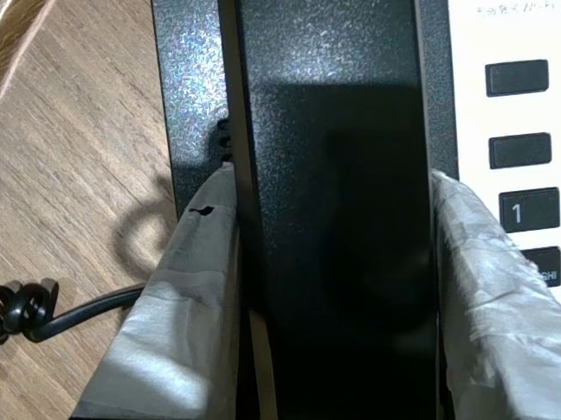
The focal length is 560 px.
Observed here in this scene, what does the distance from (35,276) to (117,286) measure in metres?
0.03

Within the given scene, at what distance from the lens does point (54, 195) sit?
182mm

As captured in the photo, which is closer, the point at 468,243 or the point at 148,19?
the point at 468,243

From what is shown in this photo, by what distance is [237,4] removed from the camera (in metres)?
0.11

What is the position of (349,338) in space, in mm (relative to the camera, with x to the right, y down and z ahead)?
(14, 26, 115)

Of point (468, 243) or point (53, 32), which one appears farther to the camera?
point (53, 32)

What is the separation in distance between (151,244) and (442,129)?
0.10 meters

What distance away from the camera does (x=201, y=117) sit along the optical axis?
152 mm

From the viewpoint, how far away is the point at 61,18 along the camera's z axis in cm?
18.1

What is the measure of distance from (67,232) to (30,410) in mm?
59

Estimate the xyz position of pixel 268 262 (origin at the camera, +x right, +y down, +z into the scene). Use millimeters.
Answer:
(-2, 11, 114)

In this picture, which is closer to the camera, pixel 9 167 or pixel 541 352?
pixel 541 352

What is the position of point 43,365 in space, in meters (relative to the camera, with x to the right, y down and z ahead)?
(-0.076, 0.050, 0.179)

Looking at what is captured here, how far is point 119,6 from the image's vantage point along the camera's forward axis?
0.18m

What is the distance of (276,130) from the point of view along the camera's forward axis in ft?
0.37

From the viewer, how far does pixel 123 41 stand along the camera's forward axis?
7.14 inches

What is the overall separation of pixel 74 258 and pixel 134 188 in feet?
0.10

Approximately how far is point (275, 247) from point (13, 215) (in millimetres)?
109

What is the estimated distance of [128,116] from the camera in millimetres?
182

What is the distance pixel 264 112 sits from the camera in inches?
4.38
